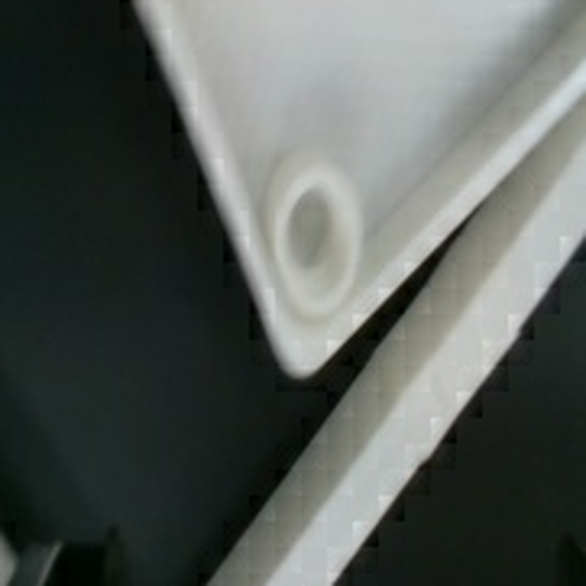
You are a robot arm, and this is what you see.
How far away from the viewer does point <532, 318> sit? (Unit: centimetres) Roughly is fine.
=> 25 cm.
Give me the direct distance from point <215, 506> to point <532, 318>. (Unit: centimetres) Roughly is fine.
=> 16 cm.
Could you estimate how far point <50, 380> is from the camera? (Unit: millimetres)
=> 208 mm.
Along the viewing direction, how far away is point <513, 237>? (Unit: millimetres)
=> 209 mm.
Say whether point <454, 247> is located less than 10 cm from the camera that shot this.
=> No.
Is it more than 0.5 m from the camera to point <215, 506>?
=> No.
